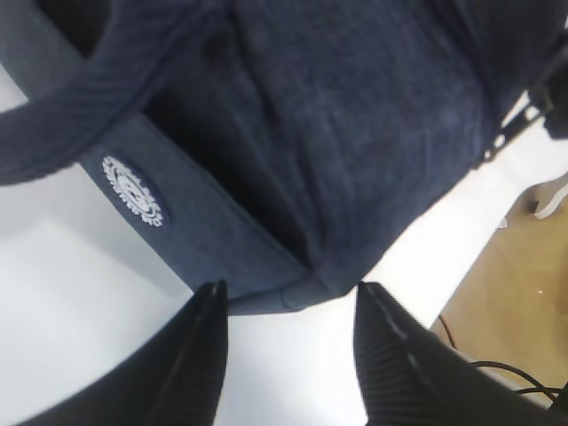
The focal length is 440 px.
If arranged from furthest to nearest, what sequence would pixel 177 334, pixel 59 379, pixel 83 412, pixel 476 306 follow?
pixel 476 306 → pixel 59 379 → pixel 177 334 → pixel 83 412

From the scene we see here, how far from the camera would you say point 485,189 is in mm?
340

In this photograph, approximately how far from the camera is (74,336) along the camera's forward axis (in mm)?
231

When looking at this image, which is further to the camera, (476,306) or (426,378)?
(476,306)

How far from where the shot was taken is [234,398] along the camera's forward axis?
0.25 m

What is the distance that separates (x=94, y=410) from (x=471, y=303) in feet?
4.18

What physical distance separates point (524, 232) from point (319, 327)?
122.7cm

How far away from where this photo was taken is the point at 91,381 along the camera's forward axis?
231 mm

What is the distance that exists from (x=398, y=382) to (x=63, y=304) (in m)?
0.20

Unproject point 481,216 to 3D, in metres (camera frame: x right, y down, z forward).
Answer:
(0.150, 0.013, 0.334)

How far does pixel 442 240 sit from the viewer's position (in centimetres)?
31.9

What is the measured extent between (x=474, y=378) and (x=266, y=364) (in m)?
0.20

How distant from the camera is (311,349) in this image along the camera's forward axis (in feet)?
0.90

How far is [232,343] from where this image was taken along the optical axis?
25.7 cm

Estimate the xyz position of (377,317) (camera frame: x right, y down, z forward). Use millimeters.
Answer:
(21, 26, 96)

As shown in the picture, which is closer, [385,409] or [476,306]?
[385,409]

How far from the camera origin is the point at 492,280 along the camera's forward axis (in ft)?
4.02
